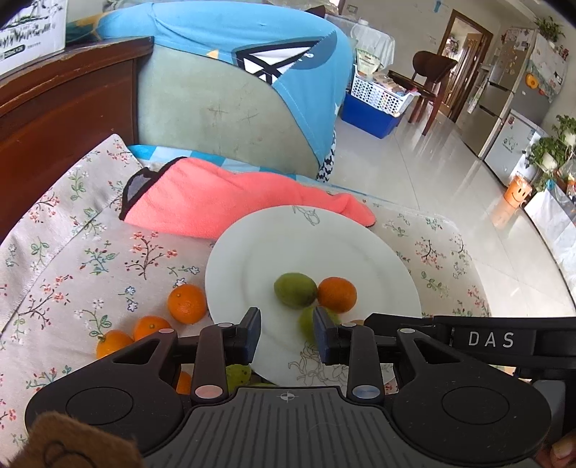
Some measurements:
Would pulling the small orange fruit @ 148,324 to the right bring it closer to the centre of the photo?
yes
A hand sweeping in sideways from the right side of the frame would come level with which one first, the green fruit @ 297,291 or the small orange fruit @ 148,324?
the green fruit
